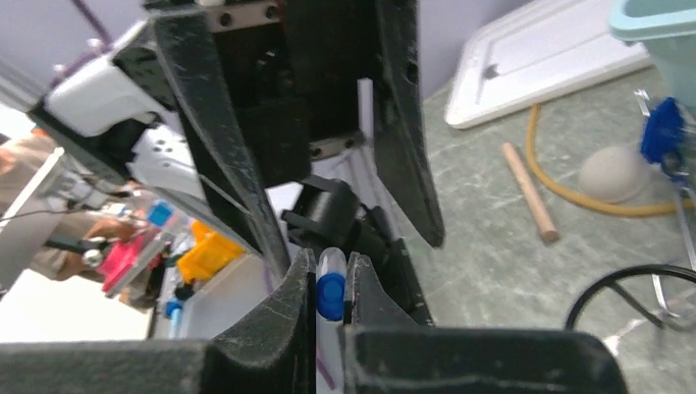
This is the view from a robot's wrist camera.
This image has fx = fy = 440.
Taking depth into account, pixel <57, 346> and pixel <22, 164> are 68.1 inches apart.
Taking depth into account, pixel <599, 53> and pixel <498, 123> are 5.5 inches apart.
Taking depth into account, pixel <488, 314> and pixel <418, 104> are 11.3 inches apart.
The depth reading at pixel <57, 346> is 1.3 inches.
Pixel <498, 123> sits 22.8 inches from the camera.
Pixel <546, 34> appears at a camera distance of 24.1 inches.
